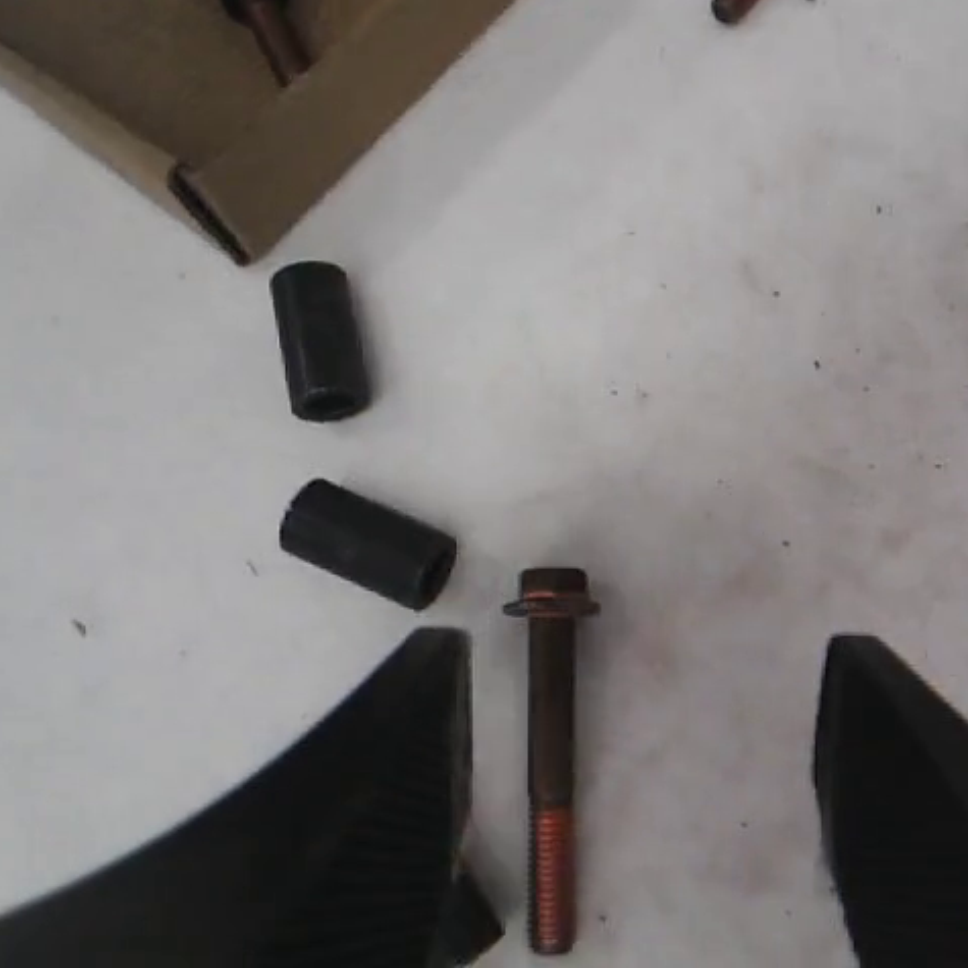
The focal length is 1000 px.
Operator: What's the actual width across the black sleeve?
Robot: approx. 1.7 cm
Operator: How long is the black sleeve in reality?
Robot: approx. 3.7 cm
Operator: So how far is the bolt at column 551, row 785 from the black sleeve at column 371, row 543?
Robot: approx. 6.2 cm
